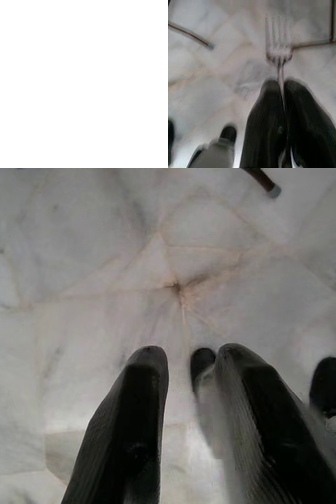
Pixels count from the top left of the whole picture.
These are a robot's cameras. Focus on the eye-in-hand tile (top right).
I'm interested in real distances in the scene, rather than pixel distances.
How far from the point at (210,111) is the point at (188,125)? 10.6 centimetres
is the point at (177,80) further away than 170 centimetres from cam
True or false? False
Measure how far the point at (193,147) and the point at (206,10) are from each other. 73.5 centimetres
Check whether the point at (206,10) lies at a greater depth than the point at (210,111). True or false? True
Give me the depth of the point at (226,127). 62.7 centimetres
